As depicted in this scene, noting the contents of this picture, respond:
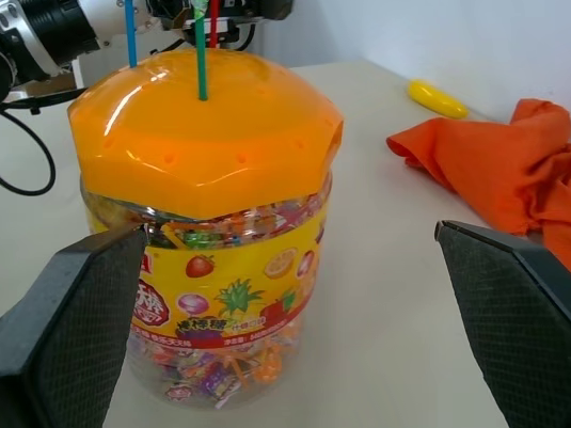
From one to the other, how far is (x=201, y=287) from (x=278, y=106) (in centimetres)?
9.5

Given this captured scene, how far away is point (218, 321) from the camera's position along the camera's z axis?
0.223 meters

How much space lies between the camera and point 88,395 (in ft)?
0.223

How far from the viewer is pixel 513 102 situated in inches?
27.14

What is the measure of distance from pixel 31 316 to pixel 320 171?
145 millimetres

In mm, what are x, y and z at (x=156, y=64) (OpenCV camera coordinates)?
(-67, -77, 213)

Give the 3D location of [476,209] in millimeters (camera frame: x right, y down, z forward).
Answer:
(221, -5, 491)

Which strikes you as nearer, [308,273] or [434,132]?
[308,273]

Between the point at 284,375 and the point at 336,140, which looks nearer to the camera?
the point at 336,140

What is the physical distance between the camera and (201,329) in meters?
0.227

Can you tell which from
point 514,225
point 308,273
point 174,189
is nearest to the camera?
point 174,189

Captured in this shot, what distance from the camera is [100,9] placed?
31.3cm

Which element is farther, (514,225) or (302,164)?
(514,225)

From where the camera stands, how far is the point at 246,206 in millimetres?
180

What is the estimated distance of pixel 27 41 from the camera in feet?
0.985

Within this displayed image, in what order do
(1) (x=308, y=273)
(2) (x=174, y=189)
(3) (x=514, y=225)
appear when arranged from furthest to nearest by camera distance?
(3) (x=514, y=225)
(1) (x=308, y=273)
(2) (x=174, y=189)

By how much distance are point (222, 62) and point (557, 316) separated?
0.189 meters

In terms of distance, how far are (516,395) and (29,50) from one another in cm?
36.1

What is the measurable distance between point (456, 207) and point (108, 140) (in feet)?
1.418

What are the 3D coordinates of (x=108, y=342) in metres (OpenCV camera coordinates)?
(-0.033, 0.024, 0.076)

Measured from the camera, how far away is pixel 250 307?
222 millimetres

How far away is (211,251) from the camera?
193mm

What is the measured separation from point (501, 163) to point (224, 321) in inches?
15.55
